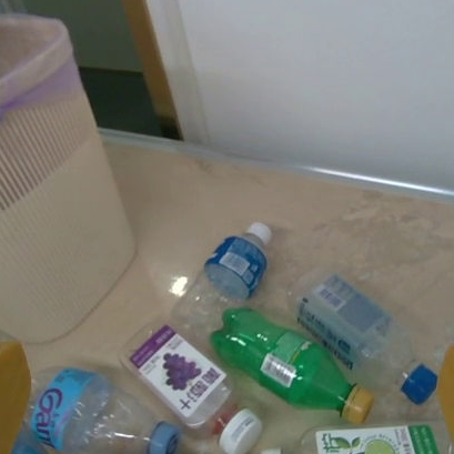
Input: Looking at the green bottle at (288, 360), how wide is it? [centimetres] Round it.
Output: 6 cm or so.
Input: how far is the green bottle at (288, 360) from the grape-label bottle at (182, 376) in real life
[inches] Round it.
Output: Roughly 4 in.
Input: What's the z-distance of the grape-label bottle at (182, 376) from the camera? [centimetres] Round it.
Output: 42 cm or so.
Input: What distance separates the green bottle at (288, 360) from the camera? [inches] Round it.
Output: 15 in, roughly.
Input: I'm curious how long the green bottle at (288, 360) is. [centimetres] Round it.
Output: Maybe 15 cm.
